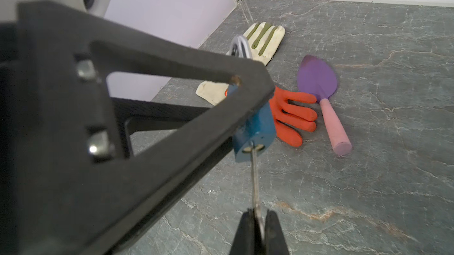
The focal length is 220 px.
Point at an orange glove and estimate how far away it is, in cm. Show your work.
Position in the image: (292, 115)
Opposite edges: (286, 142), (297, 92)
Apparent span = √((297 - 286)² + (142 - 92)²) = 51 px
True span ≈ 9.1 cm
Distance = focal length · true span / apparent span = 220 · 9.1 / 51 = 39.3 cm
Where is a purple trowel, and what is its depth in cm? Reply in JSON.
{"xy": [319, 82], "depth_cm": 41.3}
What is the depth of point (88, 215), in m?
0.04
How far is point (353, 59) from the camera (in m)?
0.42
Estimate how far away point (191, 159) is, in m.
0.06
